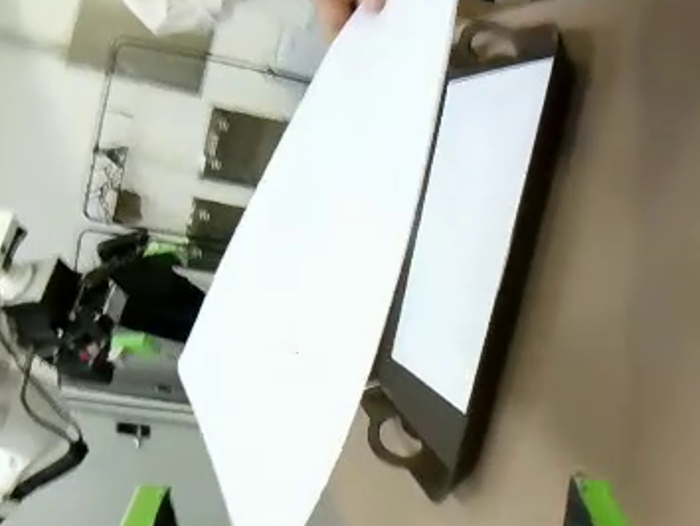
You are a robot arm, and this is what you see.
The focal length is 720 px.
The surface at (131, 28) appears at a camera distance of 13.3 ft.
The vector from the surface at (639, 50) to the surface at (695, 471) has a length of 0.9 ft.
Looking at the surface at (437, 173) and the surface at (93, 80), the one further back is the surface at (93, 80).
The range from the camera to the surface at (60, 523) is 14.7 ft.
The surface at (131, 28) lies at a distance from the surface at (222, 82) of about 2.2 ft.
